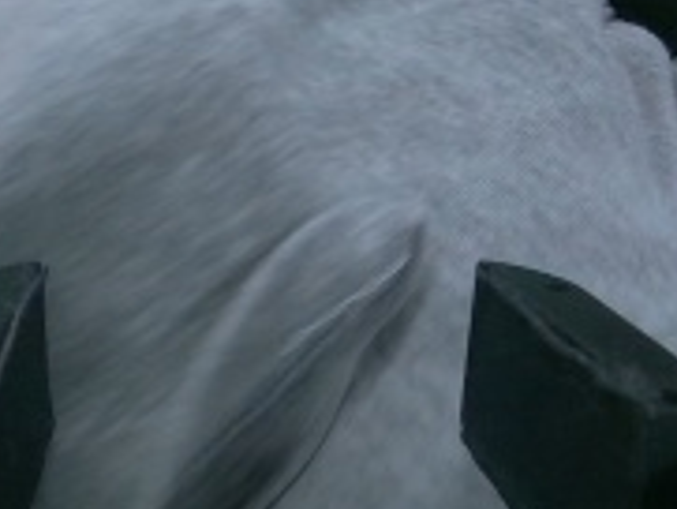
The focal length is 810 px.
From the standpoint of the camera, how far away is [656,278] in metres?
0.168

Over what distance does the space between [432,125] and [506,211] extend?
2.5 centimetres

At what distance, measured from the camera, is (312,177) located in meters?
0.162

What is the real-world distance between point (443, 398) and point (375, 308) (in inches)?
0.79

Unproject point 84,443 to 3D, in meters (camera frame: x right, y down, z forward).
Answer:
(-0.037, 0.027, 0.112)

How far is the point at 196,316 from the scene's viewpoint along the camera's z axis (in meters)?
0.132

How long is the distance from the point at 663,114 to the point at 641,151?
0.015m

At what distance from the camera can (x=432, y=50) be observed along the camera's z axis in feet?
0.631

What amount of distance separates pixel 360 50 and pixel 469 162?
37mm

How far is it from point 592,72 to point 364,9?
0.054m

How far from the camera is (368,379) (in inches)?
5.32

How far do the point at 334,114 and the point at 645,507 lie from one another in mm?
119

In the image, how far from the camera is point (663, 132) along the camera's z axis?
193mm

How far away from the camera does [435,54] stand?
192 mm

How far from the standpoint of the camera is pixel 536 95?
0.620 ft

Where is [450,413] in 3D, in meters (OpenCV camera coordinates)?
(0.017, 0.025, 0.130)

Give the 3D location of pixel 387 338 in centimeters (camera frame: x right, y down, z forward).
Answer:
(0.8, 1.4, 14.3)

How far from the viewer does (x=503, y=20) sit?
0.203m
